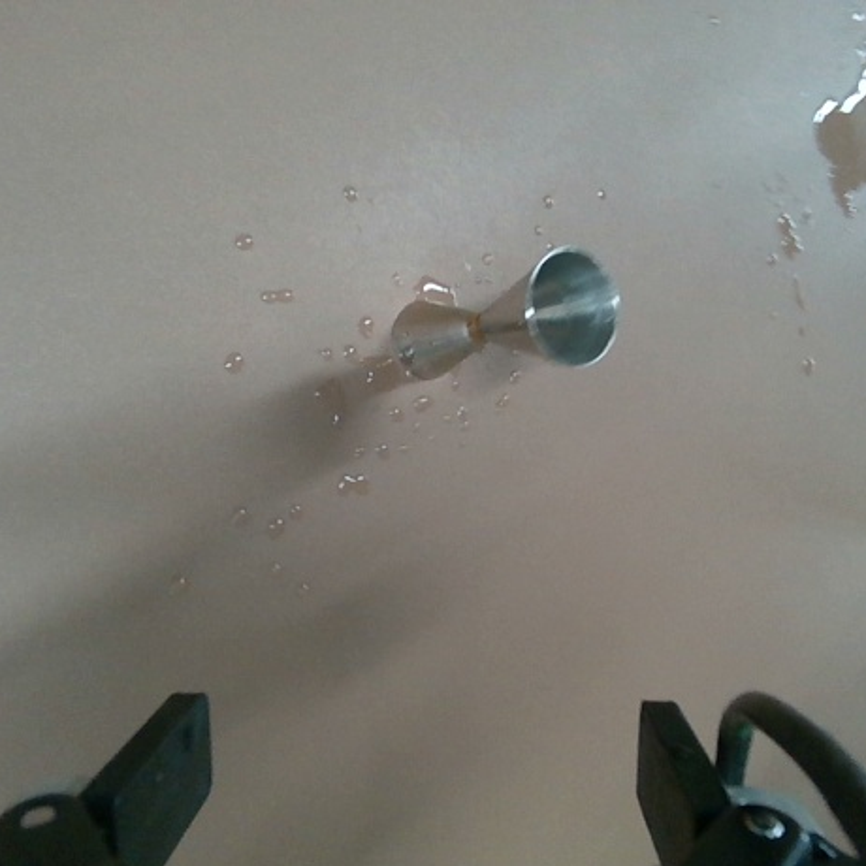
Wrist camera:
Question: Needed: the hand-frame displacement taking the fingertips to the jigger at column 511, row 320. In m, please.
Answer: right by 0.027 m, up by 0.107 m, forward by 0.150 m

